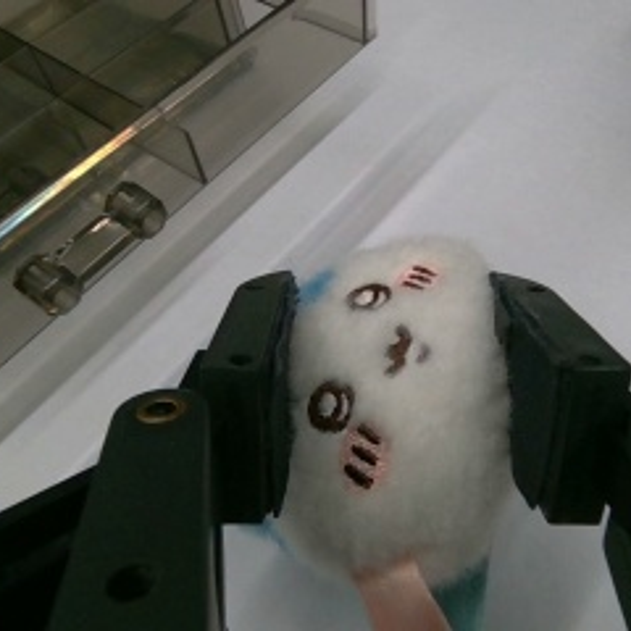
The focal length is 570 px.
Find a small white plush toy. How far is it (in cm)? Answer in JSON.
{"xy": [398, 479], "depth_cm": 7.8}
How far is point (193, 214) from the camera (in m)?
0.193
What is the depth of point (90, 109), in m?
0.183
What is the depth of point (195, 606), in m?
0.046
